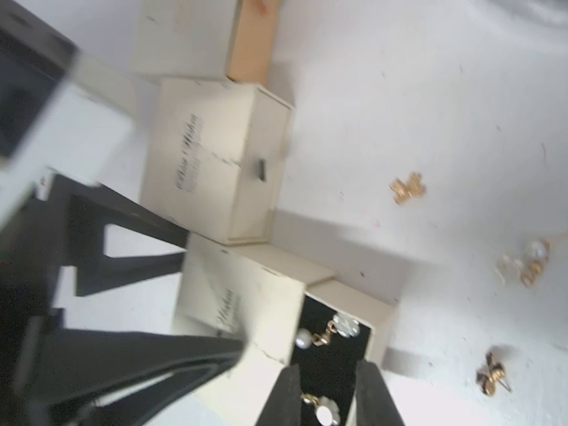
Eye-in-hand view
[request] which way do i move the gripper sideways to get away from the pulled-out drawer at pixel <366, 300>?
[reply] left
[request] Relative to the gripper, is the earrings at pixel <341, 327> positioned on the left or the right in this image?
[reply] right
